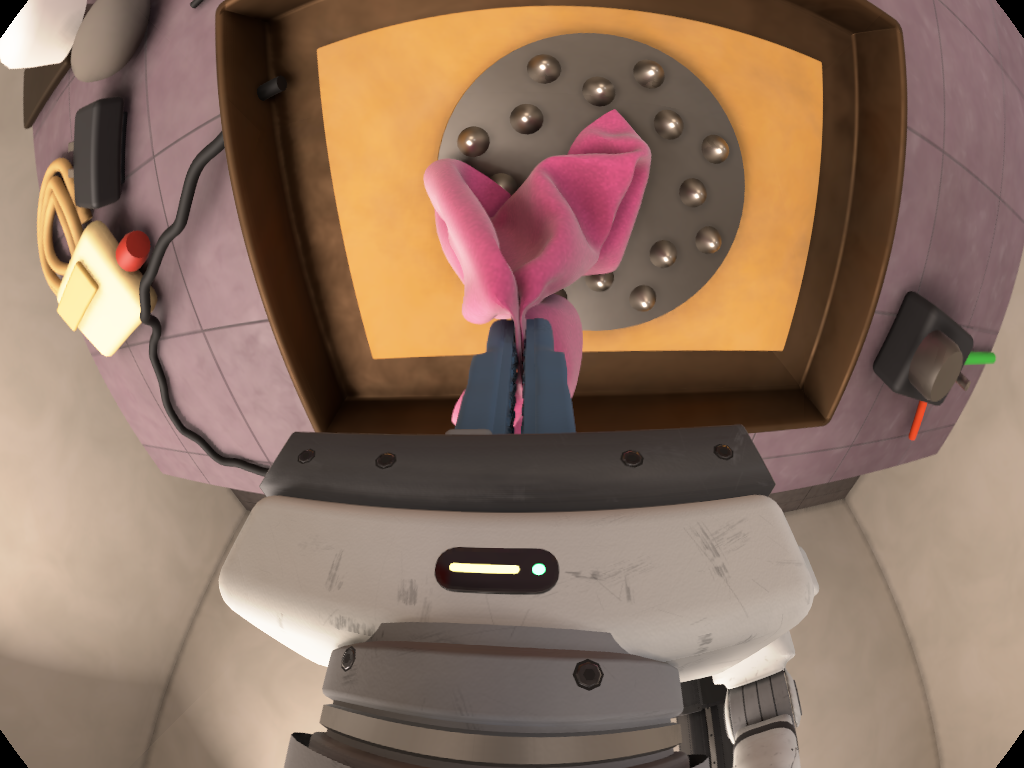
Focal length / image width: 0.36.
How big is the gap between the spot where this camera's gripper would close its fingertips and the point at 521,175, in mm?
134

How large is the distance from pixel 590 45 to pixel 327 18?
0.655ft

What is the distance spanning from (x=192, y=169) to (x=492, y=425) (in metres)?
0.350

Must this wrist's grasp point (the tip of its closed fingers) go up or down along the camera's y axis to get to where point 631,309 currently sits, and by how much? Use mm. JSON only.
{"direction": "up", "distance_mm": 38}

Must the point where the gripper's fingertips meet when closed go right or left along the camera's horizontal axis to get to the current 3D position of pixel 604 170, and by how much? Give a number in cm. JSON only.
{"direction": "right", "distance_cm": 4.4}

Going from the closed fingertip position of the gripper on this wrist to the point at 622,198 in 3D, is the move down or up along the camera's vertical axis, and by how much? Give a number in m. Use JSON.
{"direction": "up", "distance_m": 0.082}

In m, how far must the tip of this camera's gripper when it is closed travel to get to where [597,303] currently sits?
0.133

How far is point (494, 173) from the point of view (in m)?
0.222

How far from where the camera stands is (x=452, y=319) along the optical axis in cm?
30.3

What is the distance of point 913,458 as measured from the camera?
0.420m

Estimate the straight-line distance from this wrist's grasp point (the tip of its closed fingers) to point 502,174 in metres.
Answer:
0.133

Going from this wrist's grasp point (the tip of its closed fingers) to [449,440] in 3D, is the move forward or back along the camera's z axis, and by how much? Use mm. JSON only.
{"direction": "back", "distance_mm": 84}

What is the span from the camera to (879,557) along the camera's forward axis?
121.6 cm

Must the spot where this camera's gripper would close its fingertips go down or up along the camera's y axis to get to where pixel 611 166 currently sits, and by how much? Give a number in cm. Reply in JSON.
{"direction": "up", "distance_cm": 9.2}

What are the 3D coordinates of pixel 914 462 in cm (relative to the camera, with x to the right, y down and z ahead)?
(209.2, 40.8, 108.1)

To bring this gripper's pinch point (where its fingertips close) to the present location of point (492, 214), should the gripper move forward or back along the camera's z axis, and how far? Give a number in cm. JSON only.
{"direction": "forward", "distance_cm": 6.1}

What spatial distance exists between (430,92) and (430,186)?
0.289ft

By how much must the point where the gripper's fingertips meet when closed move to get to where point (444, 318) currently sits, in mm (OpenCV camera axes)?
(-60, -35, 140)

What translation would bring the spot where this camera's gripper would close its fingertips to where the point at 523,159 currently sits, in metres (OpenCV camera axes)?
(0.003, -0.129, 0.053)

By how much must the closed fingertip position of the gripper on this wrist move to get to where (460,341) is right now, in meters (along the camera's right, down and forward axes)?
(-0.048, -0.017, 0.152)
